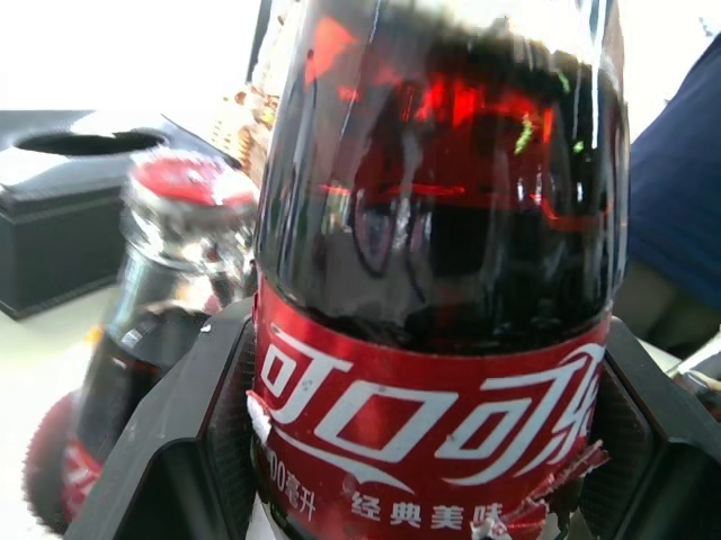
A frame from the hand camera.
camera proximity point (87, 165) vs point (277, 348): Point (277, 348).
deeper object, point (121, 297) vs point (317, 505): Point (121, 297).
point (65, 129) camera depth: 346 mm.
range to point (196, 417): 60 mm.
